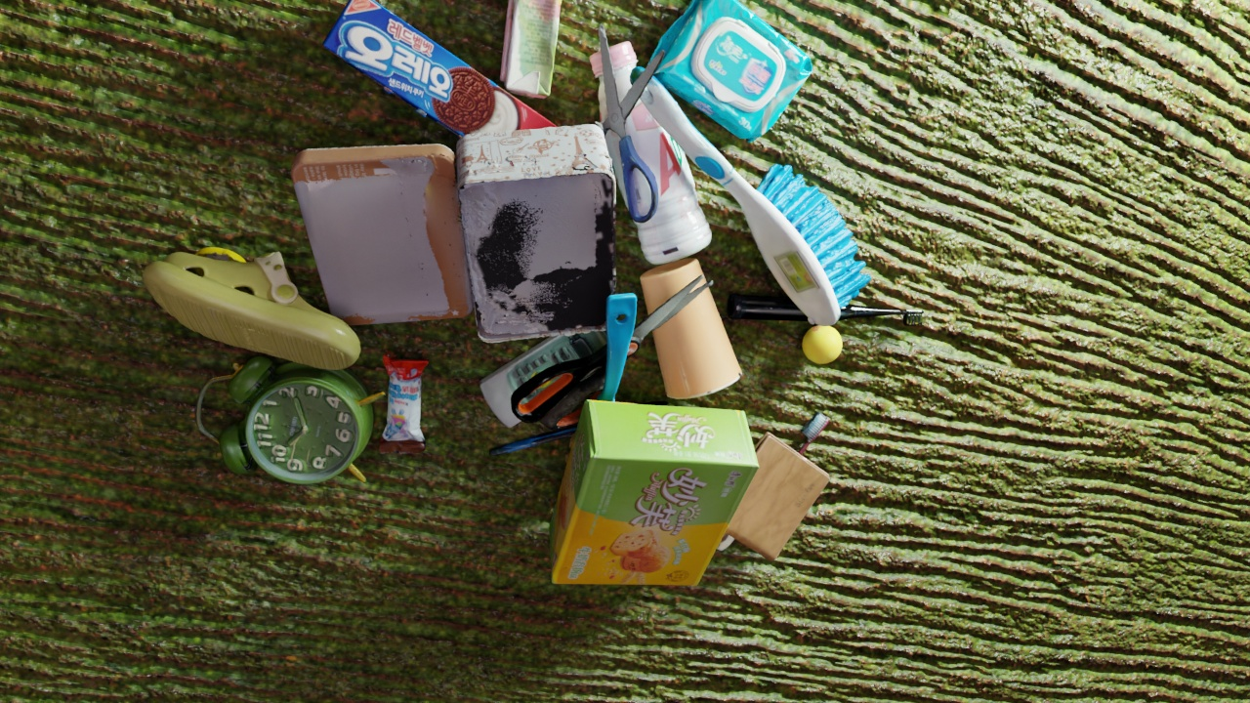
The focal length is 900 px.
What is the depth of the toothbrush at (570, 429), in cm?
91.2
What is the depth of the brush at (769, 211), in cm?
83.2
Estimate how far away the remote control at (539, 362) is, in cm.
88.4
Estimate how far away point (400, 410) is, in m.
0.850
